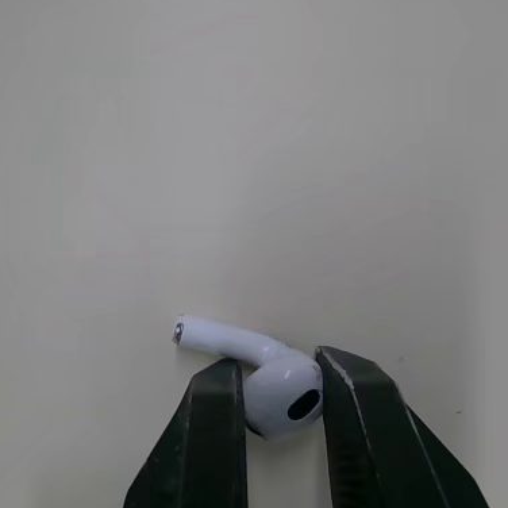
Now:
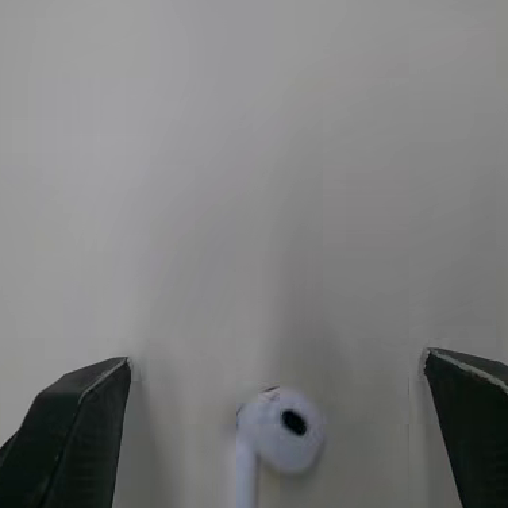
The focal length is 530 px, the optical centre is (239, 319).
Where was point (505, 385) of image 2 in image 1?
on the gripper
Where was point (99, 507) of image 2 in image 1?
on the gripper
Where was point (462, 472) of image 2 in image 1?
on the gripper
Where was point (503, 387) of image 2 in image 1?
on the gripper
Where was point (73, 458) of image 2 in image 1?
on the gripper
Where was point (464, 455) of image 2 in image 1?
on the gripper
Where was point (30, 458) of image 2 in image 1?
on the gripper
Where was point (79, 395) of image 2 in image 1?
on the gripper
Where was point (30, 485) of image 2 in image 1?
on the gripper
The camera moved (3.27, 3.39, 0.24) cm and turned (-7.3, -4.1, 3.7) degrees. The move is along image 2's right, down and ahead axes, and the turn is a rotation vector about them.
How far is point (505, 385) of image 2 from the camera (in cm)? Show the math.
In image 1: it moves with the camera, so can't triangulate
Depth: about 7.5 cm
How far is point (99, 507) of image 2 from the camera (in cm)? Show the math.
In image 1: it moves with the camera, so can't triangulate
Depth: about 8.0 cm
